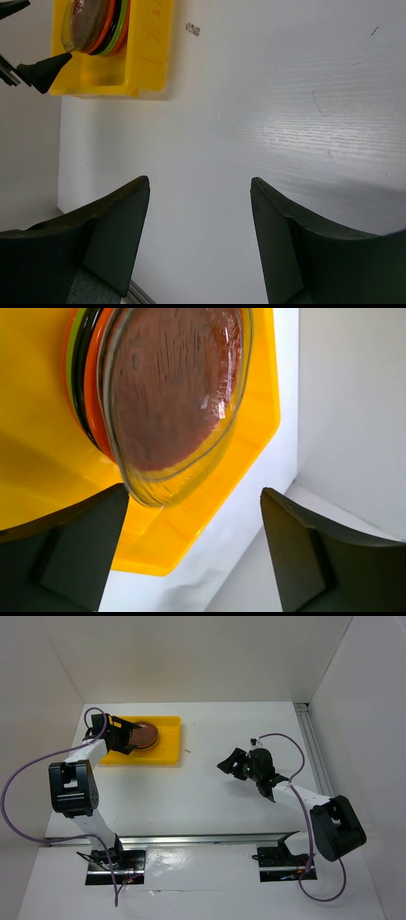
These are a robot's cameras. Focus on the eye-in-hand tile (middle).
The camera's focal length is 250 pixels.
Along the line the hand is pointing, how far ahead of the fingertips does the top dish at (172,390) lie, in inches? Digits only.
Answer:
2.5
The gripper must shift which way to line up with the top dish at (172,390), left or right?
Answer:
left
